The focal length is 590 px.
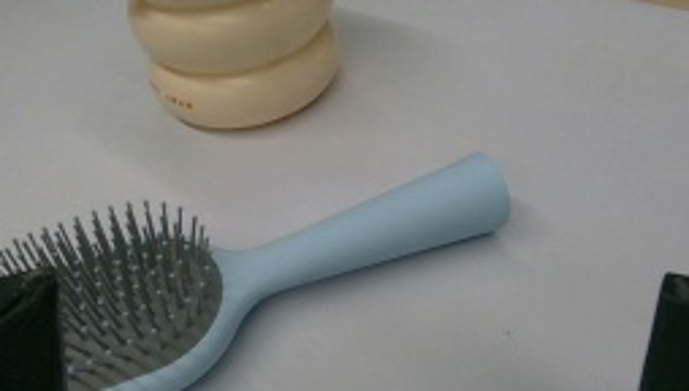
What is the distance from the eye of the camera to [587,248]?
0.231m

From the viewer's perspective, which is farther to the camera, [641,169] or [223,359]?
[641,169]

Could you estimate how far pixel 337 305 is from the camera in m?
0.219

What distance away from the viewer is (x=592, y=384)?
18.9 centimetres

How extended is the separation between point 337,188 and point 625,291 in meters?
0.120

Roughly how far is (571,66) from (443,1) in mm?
102

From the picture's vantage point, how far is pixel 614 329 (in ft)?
0.668

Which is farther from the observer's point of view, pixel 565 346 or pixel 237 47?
pixel 237 47

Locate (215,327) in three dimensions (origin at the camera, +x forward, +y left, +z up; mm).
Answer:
(195, 44, -45)

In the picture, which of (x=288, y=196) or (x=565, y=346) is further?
(x=288, y=196)

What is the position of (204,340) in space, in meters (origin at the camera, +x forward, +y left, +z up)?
(0.191, 0.047, -0.049)

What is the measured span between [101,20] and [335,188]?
0.257 m

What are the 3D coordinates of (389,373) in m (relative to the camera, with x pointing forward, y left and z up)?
(0.197, -0.015, -0.060)

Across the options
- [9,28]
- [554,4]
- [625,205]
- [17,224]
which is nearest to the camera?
[625,205]

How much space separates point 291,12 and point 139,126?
108mm

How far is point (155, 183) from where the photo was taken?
28.0 centimetres

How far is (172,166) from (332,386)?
0.481ft

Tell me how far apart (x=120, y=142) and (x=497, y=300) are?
0.208 meters

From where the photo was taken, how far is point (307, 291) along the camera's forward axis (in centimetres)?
22.4

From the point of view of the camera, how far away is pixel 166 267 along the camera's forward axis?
0.662 feet

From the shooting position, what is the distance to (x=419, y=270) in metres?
0.229

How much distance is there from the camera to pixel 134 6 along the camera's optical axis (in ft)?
0.899

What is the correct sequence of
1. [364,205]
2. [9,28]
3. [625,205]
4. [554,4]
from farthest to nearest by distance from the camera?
[9,28]
[554,4]
[625,205]
[364,205]
